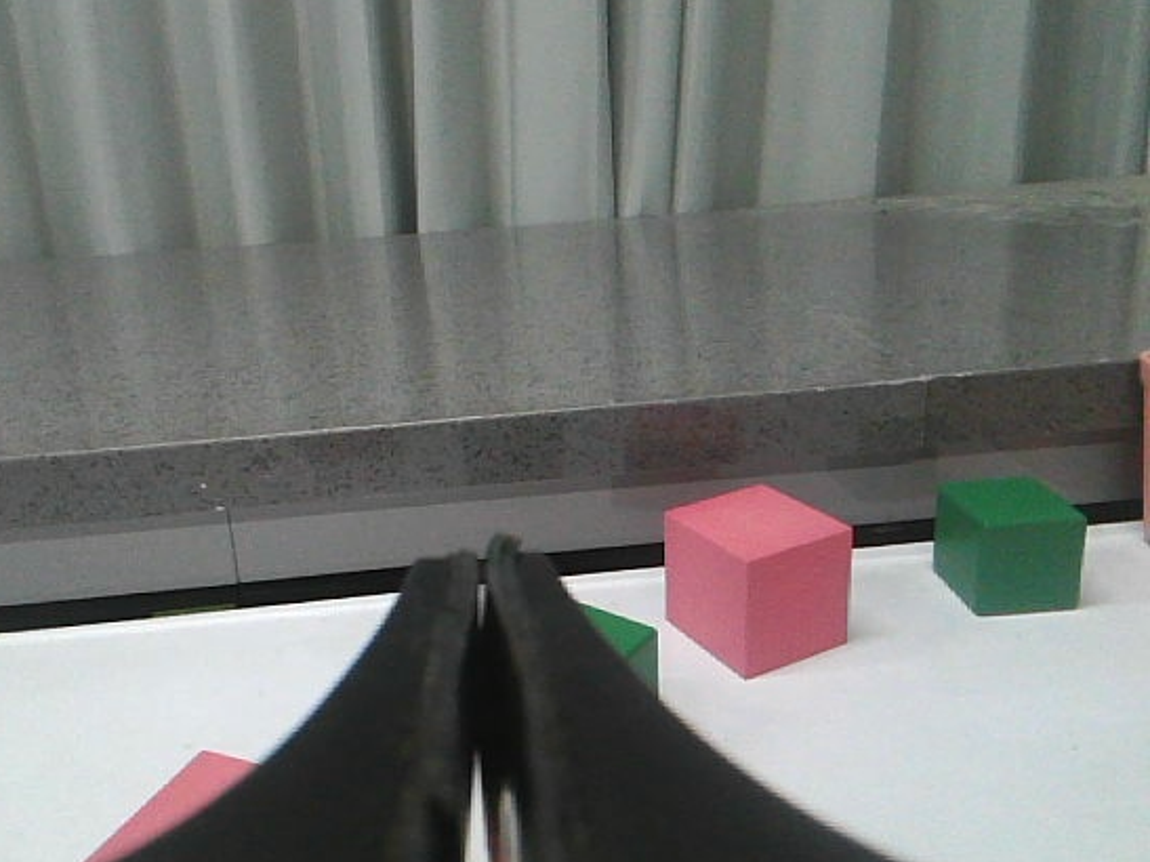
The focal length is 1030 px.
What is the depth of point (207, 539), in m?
0.55
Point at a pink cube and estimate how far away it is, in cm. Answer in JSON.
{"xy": [760, 562], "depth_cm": 44.7}
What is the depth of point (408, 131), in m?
1.13
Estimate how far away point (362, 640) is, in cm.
51.4
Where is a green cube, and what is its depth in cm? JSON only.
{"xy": [1008, 535], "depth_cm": 48.4}
